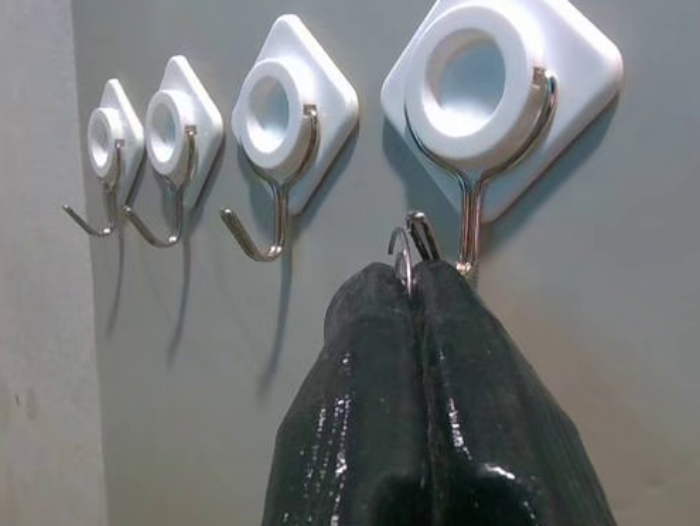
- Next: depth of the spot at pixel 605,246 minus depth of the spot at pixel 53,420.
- Depth difference is -269 millimetres.
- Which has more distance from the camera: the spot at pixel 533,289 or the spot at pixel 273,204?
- The spot at pixel 273,204 lies farther out.
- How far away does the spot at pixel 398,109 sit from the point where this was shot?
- 133 millimetres, roughly.
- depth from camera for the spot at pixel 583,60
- Approximately 101 millimetres.
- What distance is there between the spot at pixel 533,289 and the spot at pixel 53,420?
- Roughly 358 millimetres.
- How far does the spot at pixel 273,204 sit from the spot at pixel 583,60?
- 99 millimetres or so.
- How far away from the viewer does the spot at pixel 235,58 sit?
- Its depth is about 188 millimetres.
